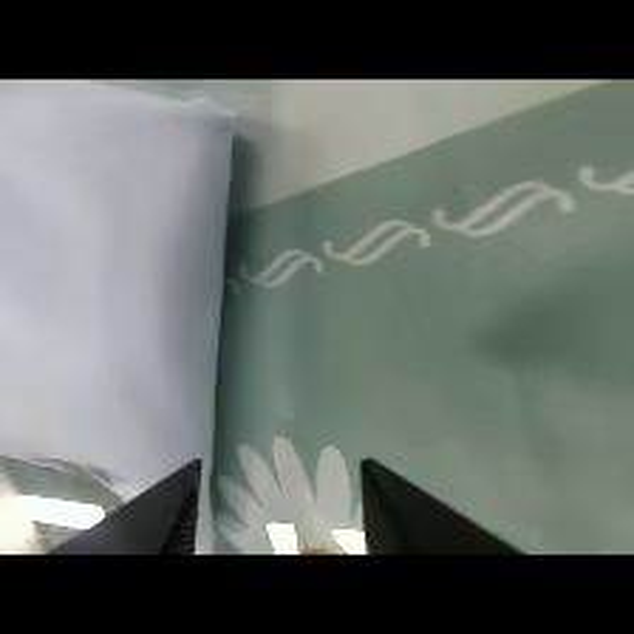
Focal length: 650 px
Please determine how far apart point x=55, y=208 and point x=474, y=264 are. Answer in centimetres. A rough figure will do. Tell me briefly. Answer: Just about 17 cm.
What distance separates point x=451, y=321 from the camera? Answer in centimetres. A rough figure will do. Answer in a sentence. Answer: It's roughly 17 cm from the lens.
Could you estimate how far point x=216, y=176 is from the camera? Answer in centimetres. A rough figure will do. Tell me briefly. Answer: Approximately 21 cm.
